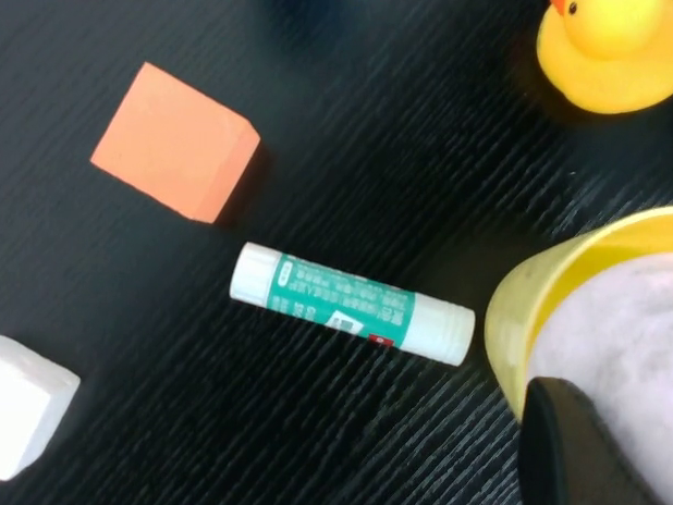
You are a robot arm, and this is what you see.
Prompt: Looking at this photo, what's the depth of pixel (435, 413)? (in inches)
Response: 9.7

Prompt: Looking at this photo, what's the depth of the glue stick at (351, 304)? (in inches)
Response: 9.0

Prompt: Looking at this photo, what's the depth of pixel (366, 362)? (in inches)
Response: 9.8

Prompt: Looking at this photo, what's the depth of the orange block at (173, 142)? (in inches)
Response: 8.5

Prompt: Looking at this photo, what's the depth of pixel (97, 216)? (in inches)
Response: 10.1

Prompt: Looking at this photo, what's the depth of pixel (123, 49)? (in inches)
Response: 10.3

